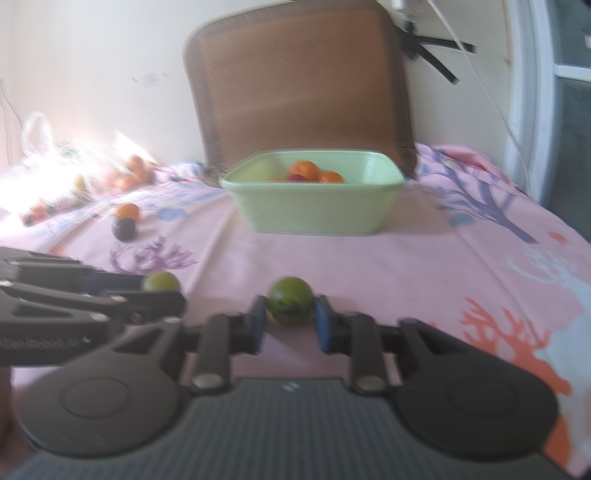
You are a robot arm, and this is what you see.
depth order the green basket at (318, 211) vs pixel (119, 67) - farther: pixel (119, 67)
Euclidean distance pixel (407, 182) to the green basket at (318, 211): 23.9 centimetres
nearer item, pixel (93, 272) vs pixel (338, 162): pixel (93, 272)
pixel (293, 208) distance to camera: 24.0 centimetres
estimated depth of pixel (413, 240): 23.5 centimetres
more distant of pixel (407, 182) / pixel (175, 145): pixel (175, 145)
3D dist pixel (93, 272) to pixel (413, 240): 25.6 centimetres
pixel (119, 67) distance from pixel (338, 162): 51.3 centimetres
